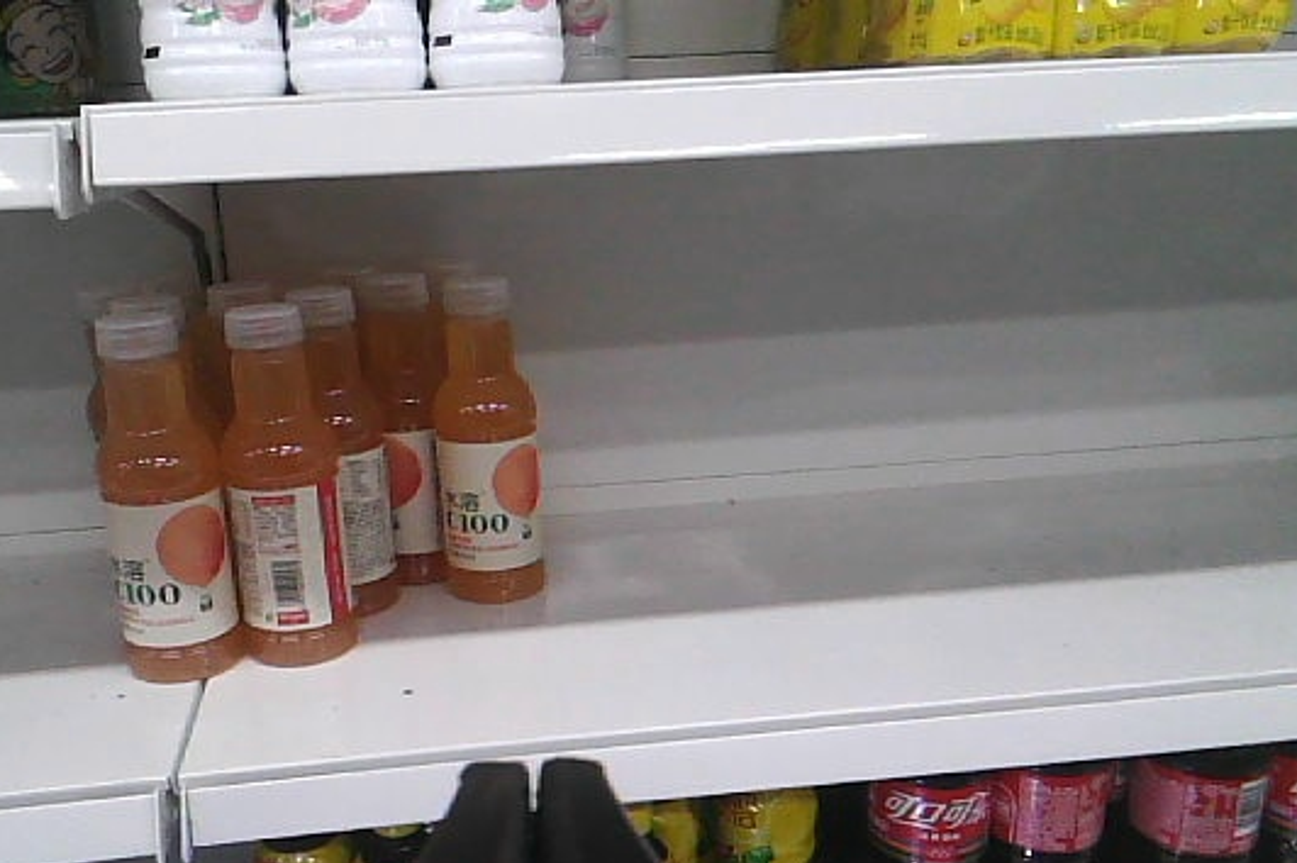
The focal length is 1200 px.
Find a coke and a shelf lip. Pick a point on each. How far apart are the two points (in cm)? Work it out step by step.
Coke: at (930, 822), depth ≈ 79.3 cm
Shelf lip: at (149, 145), depth ≈ 46.5 cm
Difference in the image plane ≈ 52.7 cm
Depth difference = 79.3 − 46.5 = 32.8 cm
Straight-line distance = √(difference in the image plane² + depth difference²) = √(52.7² + 32.8²) = 62.1 cm
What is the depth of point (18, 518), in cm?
86.7
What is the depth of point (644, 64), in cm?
81.2
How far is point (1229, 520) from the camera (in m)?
0.840
